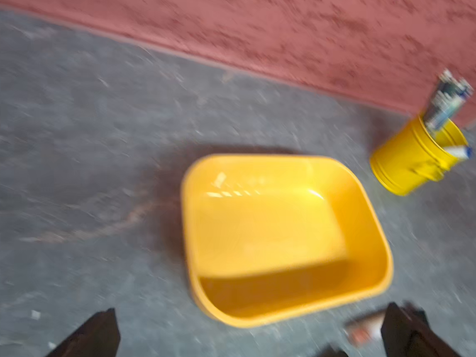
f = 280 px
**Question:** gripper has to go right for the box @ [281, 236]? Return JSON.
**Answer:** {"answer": true}

